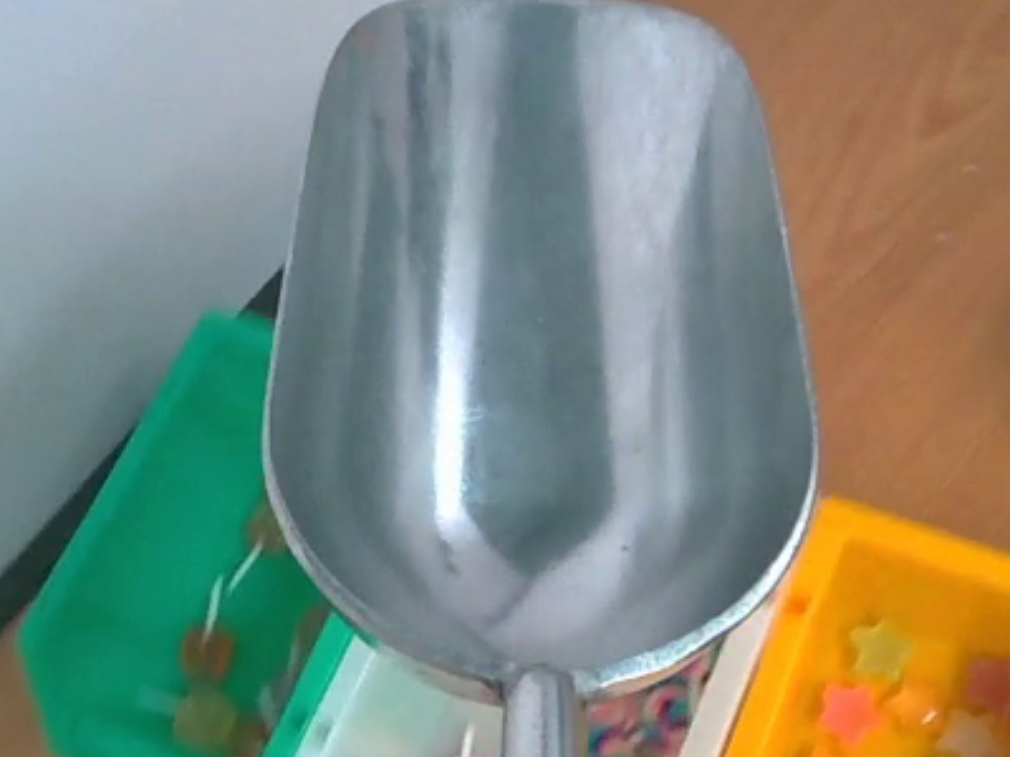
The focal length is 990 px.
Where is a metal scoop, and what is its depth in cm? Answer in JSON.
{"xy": [544, 415], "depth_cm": 12.4}
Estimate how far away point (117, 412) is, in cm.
47.1
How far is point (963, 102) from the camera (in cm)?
42.8
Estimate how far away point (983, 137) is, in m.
0.419
